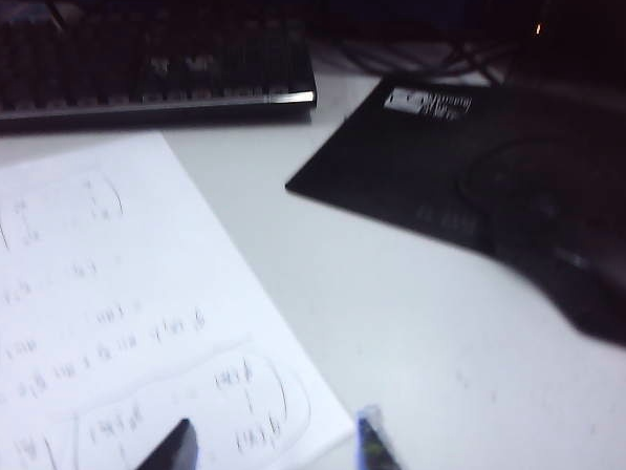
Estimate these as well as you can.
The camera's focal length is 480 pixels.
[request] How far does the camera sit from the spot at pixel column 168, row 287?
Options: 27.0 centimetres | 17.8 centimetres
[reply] 27.0 centimetres
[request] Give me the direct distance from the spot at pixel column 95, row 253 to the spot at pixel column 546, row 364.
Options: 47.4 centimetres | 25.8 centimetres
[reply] 25.8 centimetres
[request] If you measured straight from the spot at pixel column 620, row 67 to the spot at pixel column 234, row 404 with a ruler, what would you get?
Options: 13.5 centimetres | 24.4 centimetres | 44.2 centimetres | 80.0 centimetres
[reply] 44.2 centimetres
